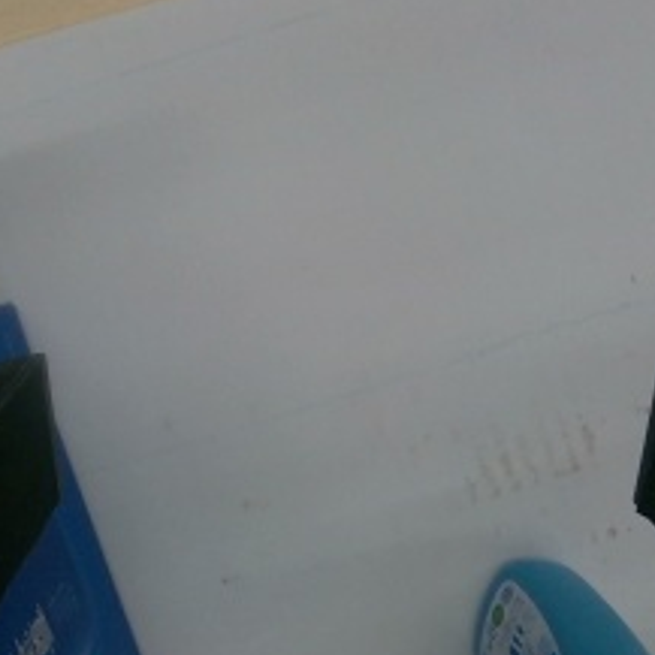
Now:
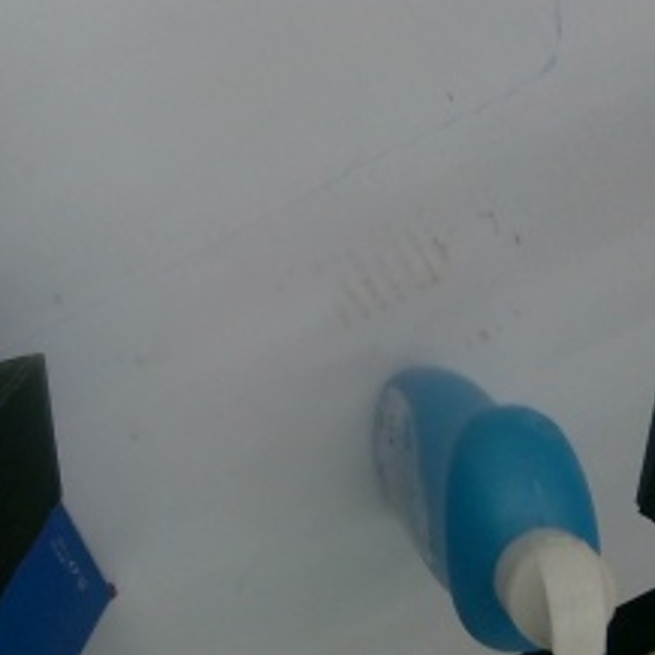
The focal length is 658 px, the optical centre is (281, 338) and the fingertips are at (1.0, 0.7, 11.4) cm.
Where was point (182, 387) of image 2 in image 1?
[286, 540]
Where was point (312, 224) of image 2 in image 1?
[457, 391]
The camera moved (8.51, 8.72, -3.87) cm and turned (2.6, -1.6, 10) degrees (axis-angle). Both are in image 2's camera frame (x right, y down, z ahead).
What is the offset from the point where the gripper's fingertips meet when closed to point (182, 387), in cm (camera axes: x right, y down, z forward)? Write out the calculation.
Match in image 1: (286, 540)
Lens distortion: small
With the camera's turn undone = (286, 540) rotated by (-2.6, 1.6, -10) degrees = (343, 568)
Disparity in y = 568 - 387 = 181 px
Pixels from centre = 568 - 338 = 230 px
Depth = (focal length · move down - pixels from centre · move ahead) / disparity = (658 · 8.72 - 230 · (-3.87)) / 181 = (5737.76 - (-890.1)) / 181 = 6627.86 / 181 = 36.6 cm
Right of the camera = (x - centre x) · depth / focal length = (182 - 281) · 36.6 / 658 = -5.5 cm
Down from the camera = (y - centre y) · depth / focal length = (387 - 338) · 36.6 / 658 = 2.7 cm
From the fingertips = (right, down, depth) - fingertips = (-5.5, 2.7, 36.6) - (1.0, 0.7, 11.4) = (-6.5, 2.0, 25.2) cm
Is that point where the fingertips would close? no
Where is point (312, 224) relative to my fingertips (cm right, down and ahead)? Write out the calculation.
Match in image 1: (457, 391)
Lens distortion: small
With the camera's turn undone = (457, 391) rotated by (-2.6, 1.6, -10) degrees = (487, 388)
Disparity in x = 487 - 312 = 175 px
Pixels from centre = 487 - 281 = 206 px
Depth = (focal length · move right - pixels from centre · move ahead) / disparity = (658 · 8.51 - 206 · (-3.87)) / 175 = (5599.58 - (-797.22)) / 175 = 6396.8 / 175 = 36.6 cm
Right of the camera = (x - centre x) · depth / focal length = (312 - 281) · 36.6 / 658 = 1.7 cm
Down from the camera = (y - centre y) · depth / focal length = (224 - 338) · 36.6 / 658 = -6.3 cm
From the fingertips = (right, down, depth) - fingertips = (1.7, -6.3, 36.6) - (1.0, 0.7, 11.4) = (0.7, -7.0, 25.2) cm
Is that point where the fingertips would close? no
